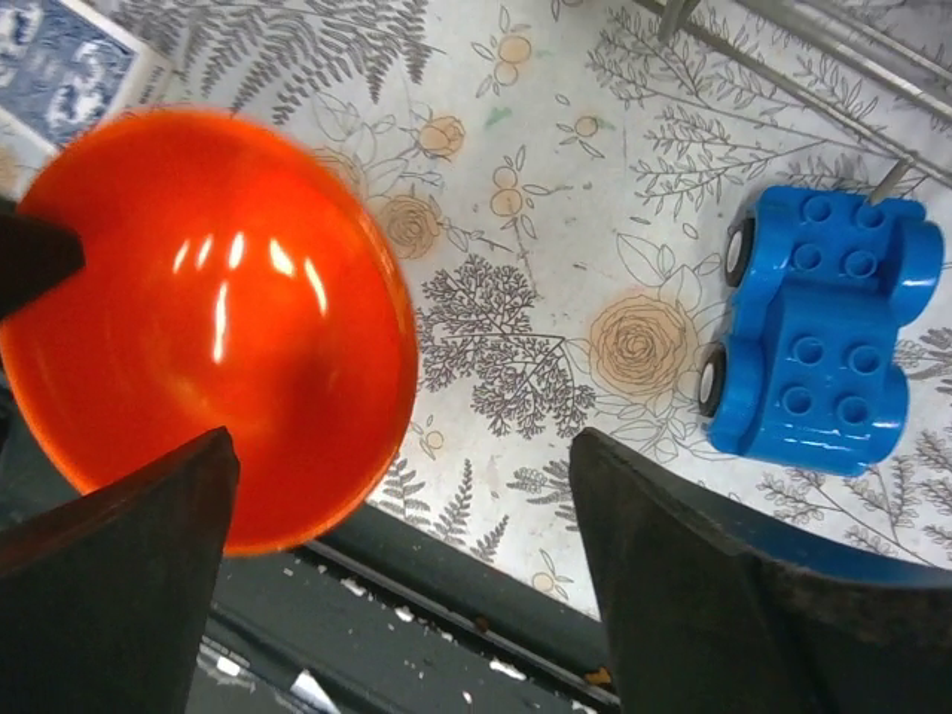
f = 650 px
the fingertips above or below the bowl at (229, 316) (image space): below
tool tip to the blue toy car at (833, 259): 17.0 centimeters
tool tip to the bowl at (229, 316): 7.2 centimeters
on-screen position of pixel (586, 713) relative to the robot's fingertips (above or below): below
